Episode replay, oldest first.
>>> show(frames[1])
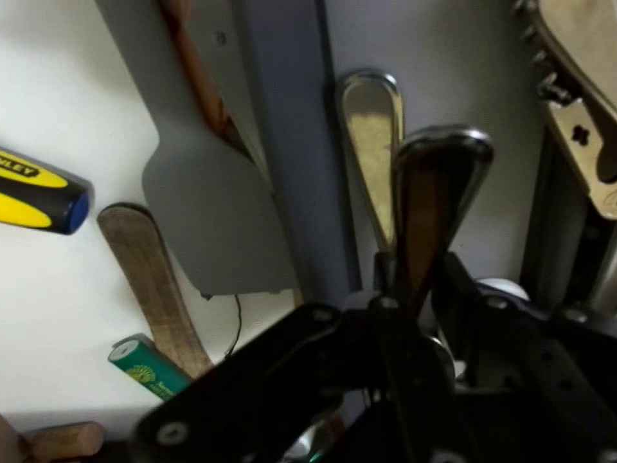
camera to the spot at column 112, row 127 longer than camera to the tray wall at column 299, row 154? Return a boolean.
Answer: True
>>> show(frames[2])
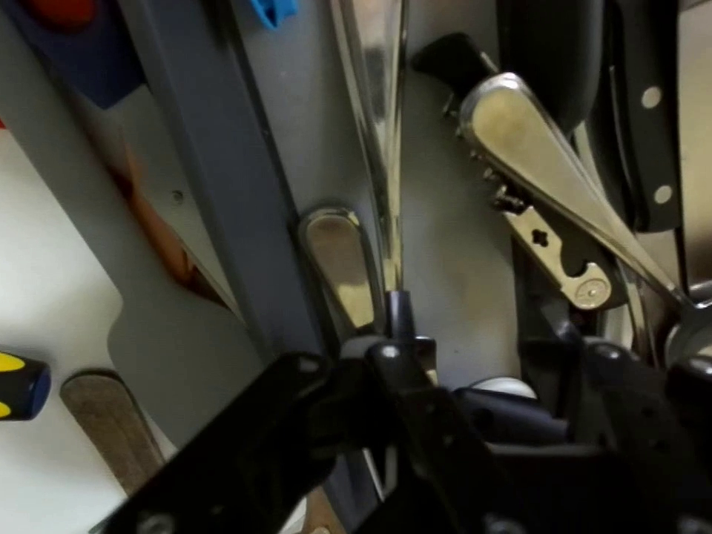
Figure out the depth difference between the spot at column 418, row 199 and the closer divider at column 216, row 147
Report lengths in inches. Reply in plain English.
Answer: The spot at column 418, row 199 is farther by 2.1 in.
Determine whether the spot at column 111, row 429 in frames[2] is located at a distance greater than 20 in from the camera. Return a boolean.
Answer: False
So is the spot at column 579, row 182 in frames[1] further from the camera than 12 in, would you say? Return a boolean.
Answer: False
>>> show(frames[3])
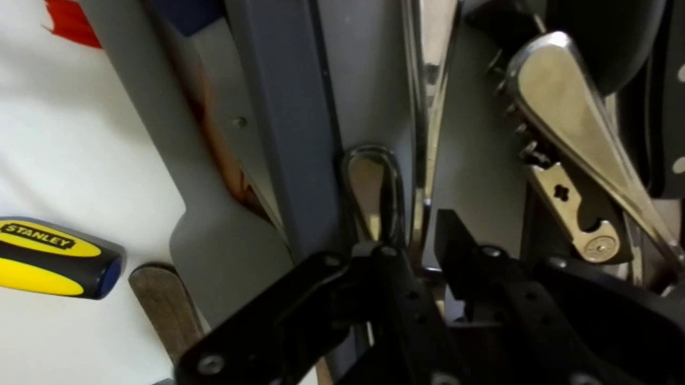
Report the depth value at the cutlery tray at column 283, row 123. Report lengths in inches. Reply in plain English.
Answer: Maybe 4.6 in.
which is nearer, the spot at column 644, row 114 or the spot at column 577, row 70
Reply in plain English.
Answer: I'd say the spot at column 577, row 70.
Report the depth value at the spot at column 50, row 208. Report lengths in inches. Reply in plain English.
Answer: That's 7.3 in.
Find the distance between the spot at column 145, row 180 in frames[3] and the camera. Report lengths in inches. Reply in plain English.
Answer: 7.1 in or so.
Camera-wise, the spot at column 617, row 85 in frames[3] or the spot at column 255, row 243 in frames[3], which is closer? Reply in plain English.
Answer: The spot at column 617, row 85 in frames[3], I think.
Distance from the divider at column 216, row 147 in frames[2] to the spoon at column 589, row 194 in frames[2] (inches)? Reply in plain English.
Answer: It comes to 5.0 in.
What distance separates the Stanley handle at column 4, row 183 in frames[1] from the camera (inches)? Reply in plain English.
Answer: 7.7 in or so.
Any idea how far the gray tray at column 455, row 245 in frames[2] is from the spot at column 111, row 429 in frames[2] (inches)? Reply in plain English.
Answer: Estimated: 6.9 in.
